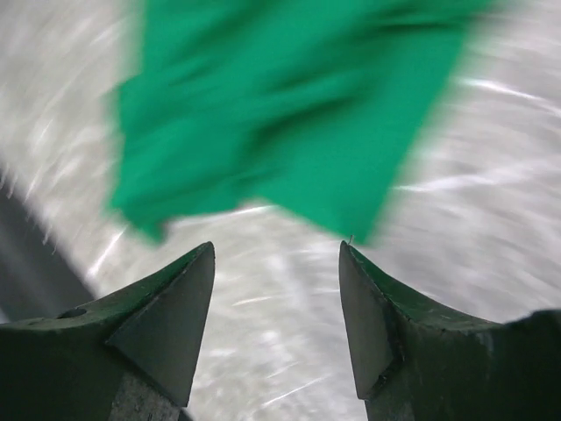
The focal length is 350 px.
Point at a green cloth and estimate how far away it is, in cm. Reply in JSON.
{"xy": [293, 104], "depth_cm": 23.5}
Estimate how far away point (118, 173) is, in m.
0.28
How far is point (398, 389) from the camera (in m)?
0.07
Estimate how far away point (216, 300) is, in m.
0.30
